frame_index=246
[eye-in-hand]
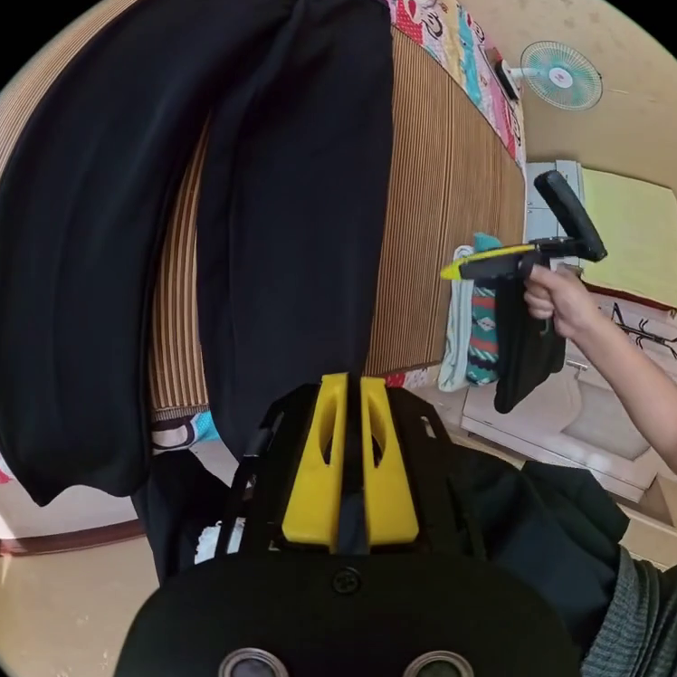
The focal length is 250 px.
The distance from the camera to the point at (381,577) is 3.8 centimetres.
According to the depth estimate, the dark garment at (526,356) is 41.2 centimetres from the camera.
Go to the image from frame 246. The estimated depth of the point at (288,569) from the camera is 4.0 centimetres.
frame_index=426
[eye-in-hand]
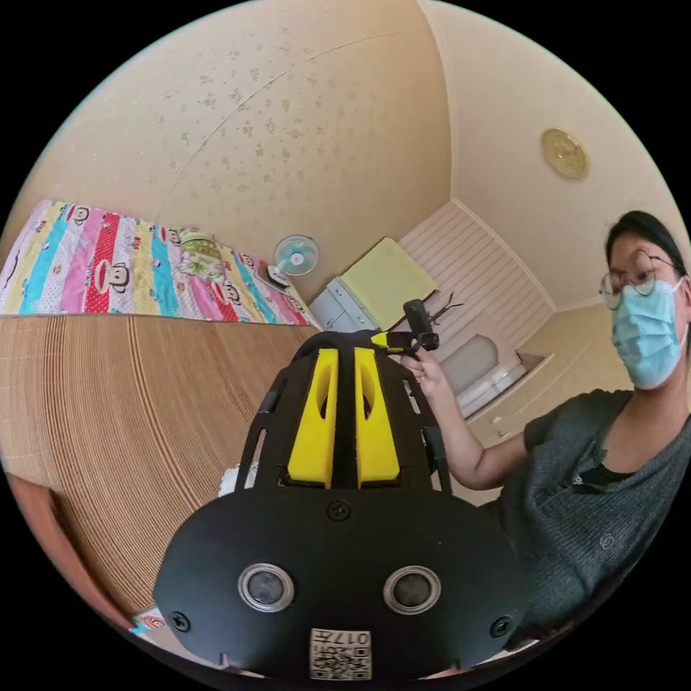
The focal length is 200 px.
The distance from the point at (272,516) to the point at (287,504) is 0.6 centimetres.
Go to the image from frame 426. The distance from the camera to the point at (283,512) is 4.4 centimetres.
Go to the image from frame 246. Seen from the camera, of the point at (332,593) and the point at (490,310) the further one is the point at (490,310).
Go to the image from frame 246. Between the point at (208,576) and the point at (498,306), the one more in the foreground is the point at (208,576).
